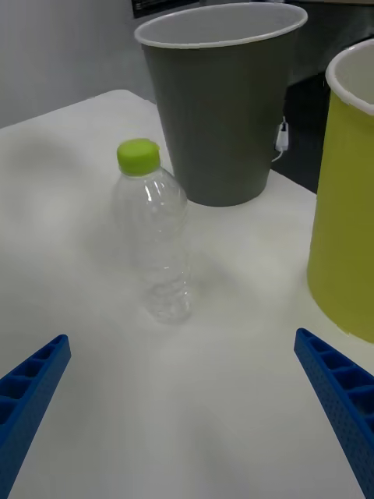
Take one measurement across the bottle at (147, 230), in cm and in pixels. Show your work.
Actual size ≈ 5.1 cm
Opposite edges: (123, 232), (183, 229)
Size in pixels = sqrt((183 - 123)^2 + (232 - 229)^2) = 60 px
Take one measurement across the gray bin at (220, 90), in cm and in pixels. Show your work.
Actual size ≈ 26.6 cm
Opposite edges: (215, 6), (265, 183)
Size in pixels = sqrt((265 - 215)^2 + (183 - 6)^2) = 184 px
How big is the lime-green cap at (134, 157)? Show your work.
Actual size ≈ 3.0 cm
Opposite edges: (118, 159), (159, 155)
Size in pixels = sqrt((159 - 118)^2 + (159 - 155)^2) = 41 px
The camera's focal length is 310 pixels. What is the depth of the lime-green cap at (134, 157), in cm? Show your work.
Distance from the camera = focal length * actual size / size in pixels = 310 * 3.0 / 41 = 22.7 cm
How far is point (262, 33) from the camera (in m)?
0.438
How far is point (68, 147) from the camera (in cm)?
69.0
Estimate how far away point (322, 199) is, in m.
0.275
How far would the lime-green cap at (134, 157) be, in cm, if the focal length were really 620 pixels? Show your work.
Distance from the camera = focal length * actual size / size in pixels = 620 * 3.0 / 41 = 45.4 cm
